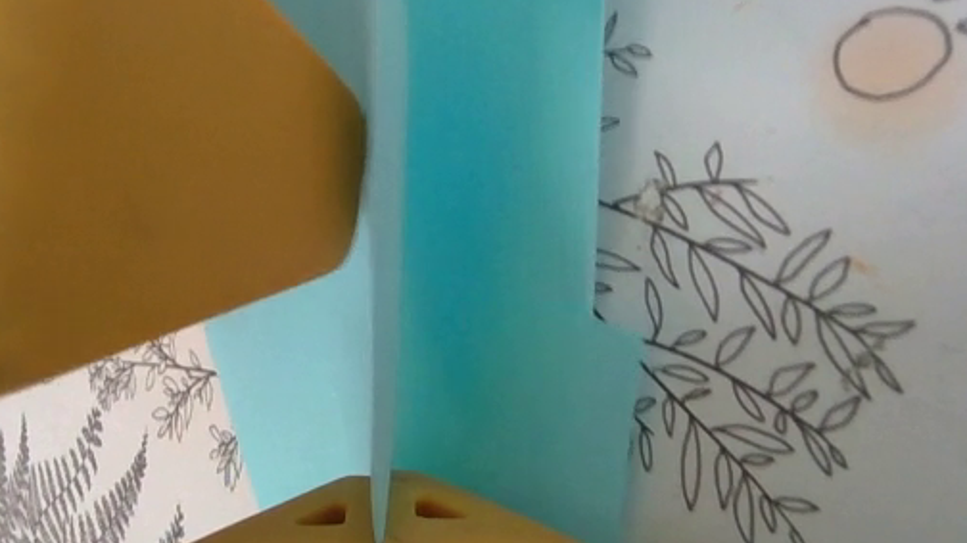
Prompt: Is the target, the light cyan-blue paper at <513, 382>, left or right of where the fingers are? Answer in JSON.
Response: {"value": "right"}

